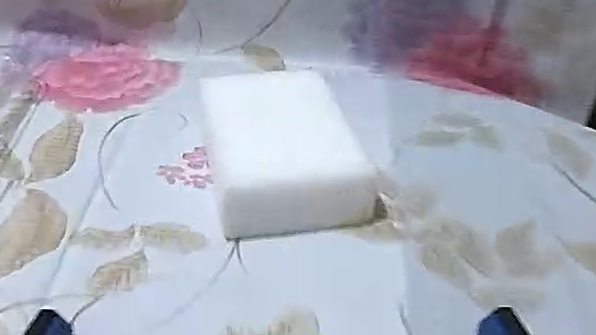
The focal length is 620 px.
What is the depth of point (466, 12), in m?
0.387
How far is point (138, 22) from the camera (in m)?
0.426
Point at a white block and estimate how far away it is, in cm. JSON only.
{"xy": [291, 166], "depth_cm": 27.0}
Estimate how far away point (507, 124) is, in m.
0.347
